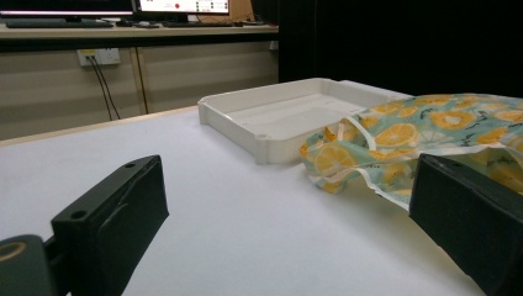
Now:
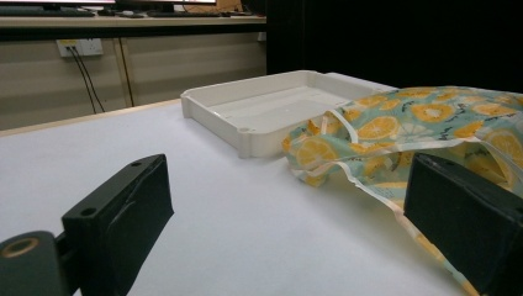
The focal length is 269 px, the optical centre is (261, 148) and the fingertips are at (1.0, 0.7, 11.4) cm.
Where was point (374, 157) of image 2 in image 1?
[393, 164]
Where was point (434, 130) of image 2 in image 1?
[455, 136]
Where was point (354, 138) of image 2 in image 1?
[372, 145]
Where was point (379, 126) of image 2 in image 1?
[397, 133]
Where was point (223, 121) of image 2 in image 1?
[240, 127]
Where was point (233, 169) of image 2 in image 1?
[250, 175]
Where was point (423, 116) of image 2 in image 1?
[443, 123]
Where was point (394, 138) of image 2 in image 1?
[413, 145]
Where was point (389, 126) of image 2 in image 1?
[407, 133]
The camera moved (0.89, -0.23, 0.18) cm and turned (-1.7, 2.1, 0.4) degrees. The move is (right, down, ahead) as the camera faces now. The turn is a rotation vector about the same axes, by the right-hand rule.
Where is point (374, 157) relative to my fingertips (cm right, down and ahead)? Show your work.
In image 1: (393, 164)
Lens distortion: small
Corrected for the turn = (393, 164) rotated by (1.7, -2.1, -0.4) degrees = (381, 155)
Disparity in x = 381 - 374 = 7 px, too small to triangulate
Depth ~ 25.5 cm
Right of the camera = (x - centre x) * depth / focal length = (374 - 261) * 25.5 / 269 = 10.7 cm
Down from the camera = (y - centre y) * depth / focal length = (157 - 148) * 25.5 / 269 = 0.9 cm
From the fingertips = (right, down, depth) - fingertips = (10.7, 0.9, 25.5) - (1.0, 0.7, 11.4) = (9.7, 0.2, 14.1) cm
Between the fingers? no
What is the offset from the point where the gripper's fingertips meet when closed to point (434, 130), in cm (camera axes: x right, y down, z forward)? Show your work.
In image 1: (455, 136)
Lens distortion: small
Corrected for the turn = (455, 136) rotated by (1.7, -2.1, -0.4) degrees = (441, 127)
Disparity in x = 441 - 434 = 7 px, too small to triangulate
Depth ~ 27.6 cm
Right of the camera ~ 18.0 cm
Down from the camera ~ -1.9 cm
From the fingertips = (right, down, depth) - fingertips = (18.0, -1.9, 27.6) - (1.0, 0.7, 11.4) = (17.0, -2.6, 16.2) cm
Between the fingers? no
